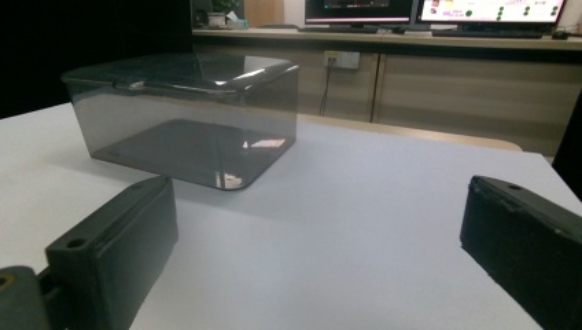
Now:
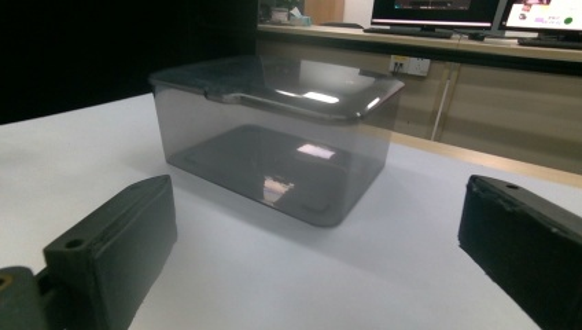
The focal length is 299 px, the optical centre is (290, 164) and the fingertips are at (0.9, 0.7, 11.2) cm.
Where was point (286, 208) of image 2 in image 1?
[201, 180]
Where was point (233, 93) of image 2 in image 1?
[137, 81]
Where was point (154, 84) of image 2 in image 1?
[66, 82]
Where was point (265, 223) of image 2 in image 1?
[182, 194]
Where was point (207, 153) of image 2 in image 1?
[133, 145]
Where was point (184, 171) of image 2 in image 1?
[109, 162]
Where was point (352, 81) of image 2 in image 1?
[252, 64]
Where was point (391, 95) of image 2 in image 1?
[286, 73]
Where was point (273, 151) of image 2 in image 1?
[193, 137]
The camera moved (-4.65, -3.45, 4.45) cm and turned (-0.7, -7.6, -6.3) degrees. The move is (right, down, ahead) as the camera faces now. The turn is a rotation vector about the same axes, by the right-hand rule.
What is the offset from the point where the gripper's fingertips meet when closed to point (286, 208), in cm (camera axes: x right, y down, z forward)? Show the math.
Match in image 1: (201, 180)
Lens distortion: small
Corrected for the turn = (201, 180) rotated by (0.7, 7.6, 6.3) degrees = (242, 168)
Parallax in x = 242 - 286 = -44 px
Pixels from centre = 242 - 290 = -48 px
Depth = (focal length * move right - pixels from centre * move ahead) / parallax = (299 * (-4.65) - (-48) * 4.45) / (-44) = (-1390.35 - (-213.6)) / (-44) = -1176.75 / (-44) = 26.7 cm
Right of the camera = (x - centre x) * depth / focal length = (286 - 290) * 26.7 / 299 = -0.4 cm
Down from the camera = (y - centre y) * depth / focal length = (208 - 164) * 26.7 / 299 = 3.9 cm
From the fingertips = (right, down, depth) - fingertips = (-0.4, 3.9, 26.7) - (0.9, 0.7, 11.2) = (-1.3, 3.2, 15.5) cm
If I closed now, would that point be between the fingertips? no
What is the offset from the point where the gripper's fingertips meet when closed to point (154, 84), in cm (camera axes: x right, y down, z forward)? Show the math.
Match in image 1: (66, 82)
Lens distortion: small
Corrected for the turn = (66, 82) rotated by (0.7, 7.6, 6.3) degrees = (131, 65)
Parallax in x = 131 - 154 = -23 px
Pixels from centre = 131 - 290 = -159 px
Depth = (focal length * move right - pixels from centre * move ahead) / parallax = (299 * (-4.65) - (-159) * 4.45) / (-23) = (-1390.35 - (-707.55)) / (-23) = -682.8 / (-23) = 29.7 cm
Right of the camera = (x - centre x) * depth / focal length = (154 - 290) * 29.7 / 299 = -13.5 cm
Down from the camera = (y - centre y) * depth / focal length = (84 - 164) * 29.7 / 299 = -7.9 cm
From the fingertips = (right, down, depth) - fingertips = (-13.5, -7.9, 29.7) - (0.9, 0.7, 11.2) = (-14.4, -8.6, 18.5) cm
If I closed now, would that point be between the fingertips? no
